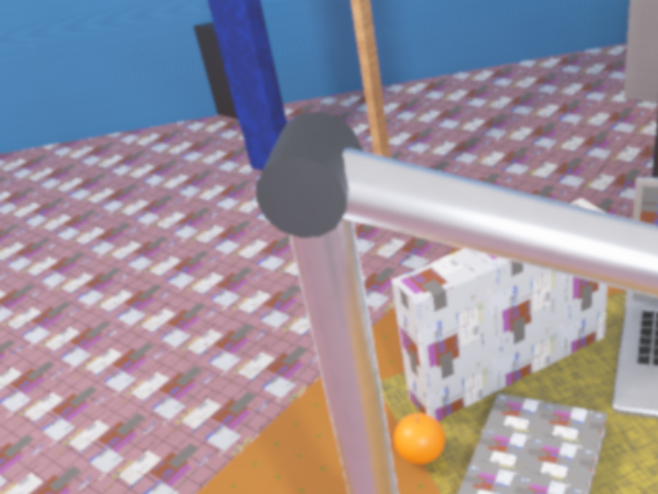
- Given the surface at (164, 263) and the book near (530, 476), return the one closer to the camera. Answer in a sentence.
- Looking at the surface at (164, 263) and the book near (530, 476), what sits nearer the lens is the book near (530, 476).
- Range to the box near (488, 325)? Answer in a sentence.
- The camera's distance to the box near (488, 325) comes out to 38 inches.
- Please verify whether the lens is less than 70 inches from the surface at (442, 320). (yes/no)
- Yes
- Please compute the straight-line distance between the book near (530, 476) and the box near (488, 325). Answer in a sentence.
- The vector from the book near (530, 476) to the box near (488, 325) has a length of 8 inches.
- Depth reading at the surface at (525, 325)? Answer in a sentence.
- In camera coordinates, the surface at (525, 325) has a depth of 39 inches.
- What's the distance to the surface at (232, 414) from the camera position? Answer in a sentence.
- From where the picture was taken, the surface at (232, 414) is about 80 inches away.
